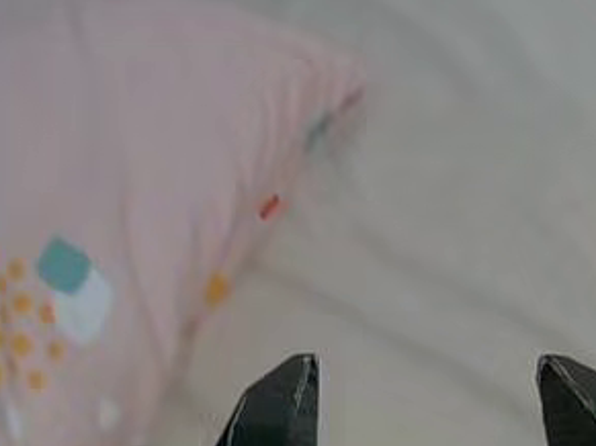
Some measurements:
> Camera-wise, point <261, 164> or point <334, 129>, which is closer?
point <261, 164>
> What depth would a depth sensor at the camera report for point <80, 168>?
385 millimeters
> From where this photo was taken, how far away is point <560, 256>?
480 millimeters
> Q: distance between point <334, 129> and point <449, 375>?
202 millimeters
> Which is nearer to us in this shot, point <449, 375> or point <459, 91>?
point <449, 375>
